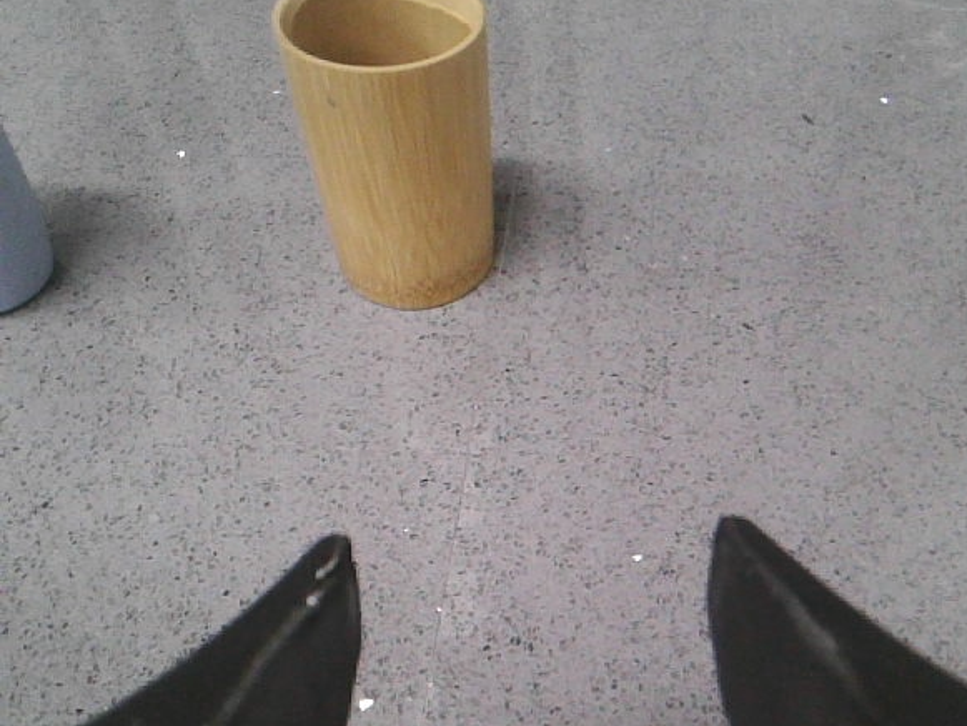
can u tell if the tall tan bamboo cup near x=408, y=215 is left or right of gripper
Answer: Left
With 0.48 metres more along my pointing direction, would I still be short of the tall tan bamboo cup near x=408, y=215? Write 1 for yes and 0 for no.
Answer: 0
Give the up/down error between the gripper's forward axis and the tall tan bamboo cup near x=408, y=215, measured in the wrist camera view. (in metres)
Answer: Up: 0.008 metres
